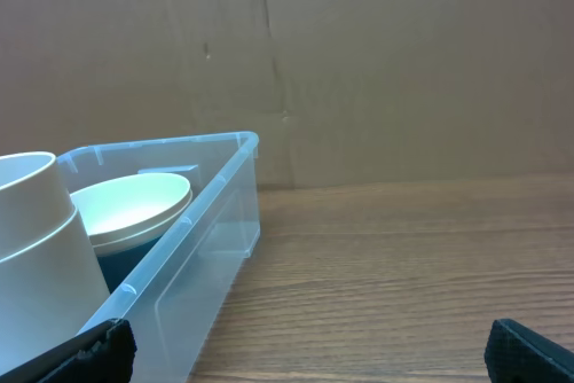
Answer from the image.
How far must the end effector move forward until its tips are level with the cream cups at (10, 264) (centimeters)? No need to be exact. About 7 centimeters.
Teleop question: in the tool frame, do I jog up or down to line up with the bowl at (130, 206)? You'd move down.
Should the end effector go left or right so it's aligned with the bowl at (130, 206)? Left, I think.
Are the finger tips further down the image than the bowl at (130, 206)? Yes.
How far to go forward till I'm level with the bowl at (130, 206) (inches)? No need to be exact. 14 inches or so.
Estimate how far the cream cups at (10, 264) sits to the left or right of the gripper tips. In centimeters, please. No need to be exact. Maybe 14 centimeters to the left.
